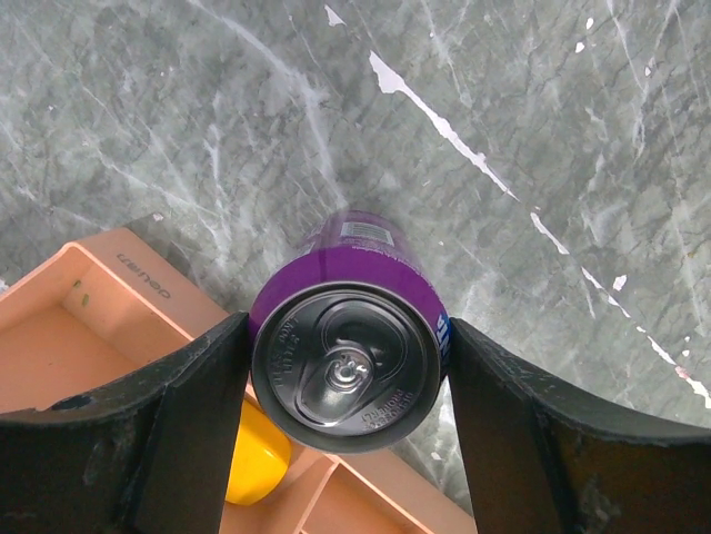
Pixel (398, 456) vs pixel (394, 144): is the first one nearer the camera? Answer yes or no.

No

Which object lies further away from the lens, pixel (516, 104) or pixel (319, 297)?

Pixel (516, 104)

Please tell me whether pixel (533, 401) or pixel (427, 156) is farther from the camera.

Pixel (427, 156)

